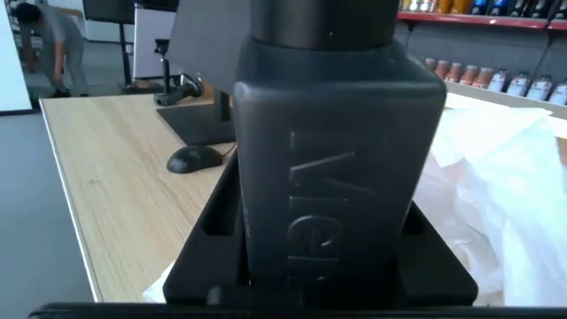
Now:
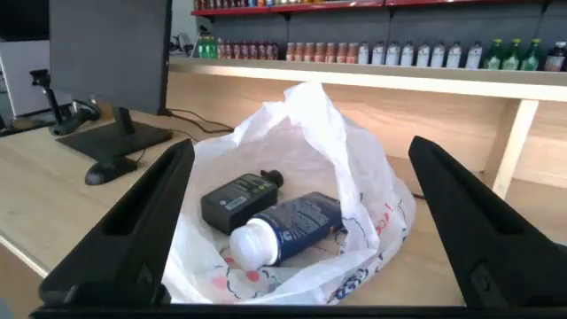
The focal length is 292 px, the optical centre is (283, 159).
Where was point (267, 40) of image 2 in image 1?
hidden
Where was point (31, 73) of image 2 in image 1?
[156, 40]
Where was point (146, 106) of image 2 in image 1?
hidden
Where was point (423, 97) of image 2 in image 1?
out of view
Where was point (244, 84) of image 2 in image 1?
hidden
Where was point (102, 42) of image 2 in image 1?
[223, 18]
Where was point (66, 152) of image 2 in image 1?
[160, 125]
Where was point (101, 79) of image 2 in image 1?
[211, 58]
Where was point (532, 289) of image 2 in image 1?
on the gripper
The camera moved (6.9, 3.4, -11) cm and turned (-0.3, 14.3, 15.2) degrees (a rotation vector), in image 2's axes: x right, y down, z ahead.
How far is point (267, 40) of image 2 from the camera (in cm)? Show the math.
Same point in image 1: hidden, so can't triangulate
Depth: about 232.0 cm
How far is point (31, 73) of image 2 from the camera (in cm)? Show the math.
Same point in image 1: (156, 40)
Lens distortion: small
Corrected for the turn = (156, 40) rotated by (0.3, -14.3, -15.2) degrees = (22, 72)
Shift in x = 22 - 31 = -9 px, too small to triangulate
Depth: about 101.3 cm
